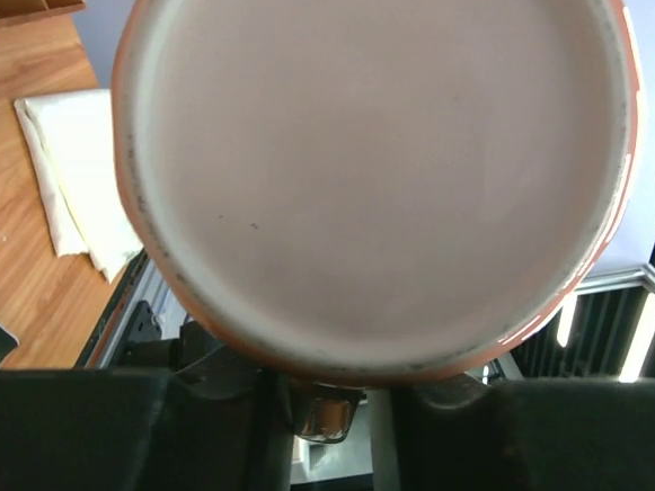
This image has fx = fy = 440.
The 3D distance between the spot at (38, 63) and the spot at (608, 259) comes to 0.989 meters.
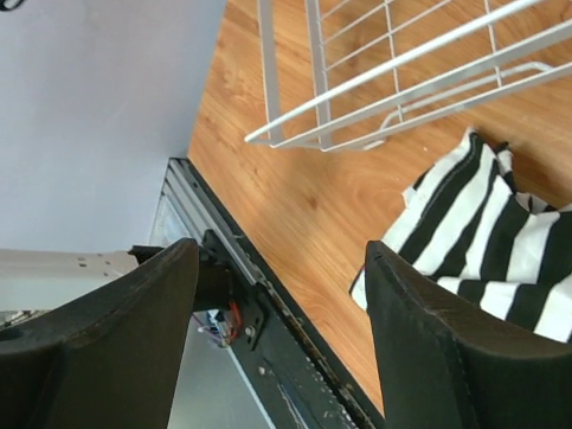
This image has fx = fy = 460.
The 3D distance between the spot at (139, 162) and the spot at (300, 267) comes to 0.442 meters.
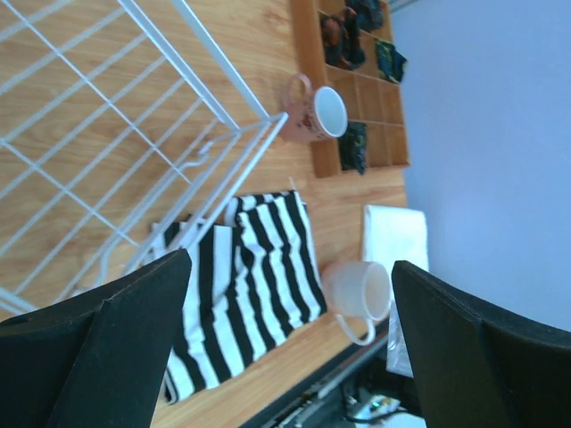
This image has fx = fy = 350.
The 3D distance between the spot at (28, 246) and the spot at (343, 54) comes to 0.490 meters.
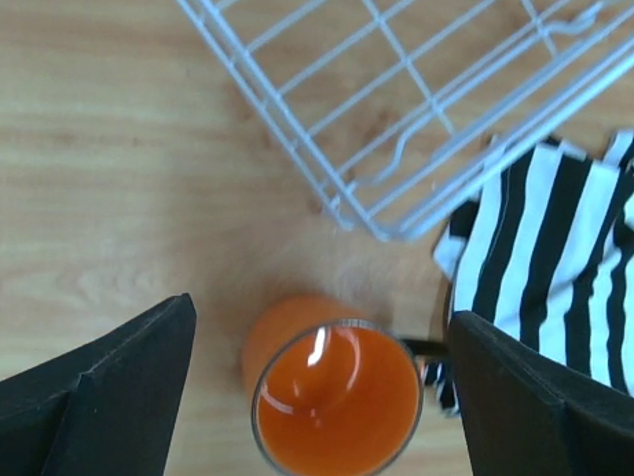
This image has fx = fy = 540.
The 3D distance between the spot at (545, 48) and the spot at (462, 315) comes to 0.307 meters.
